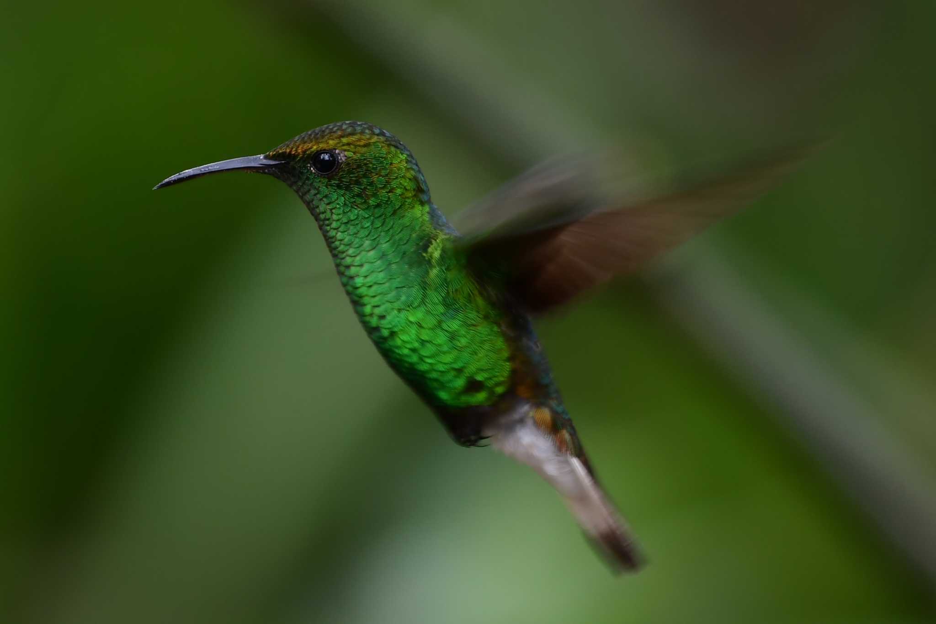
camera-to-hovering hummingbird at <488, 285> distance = 20 cm.
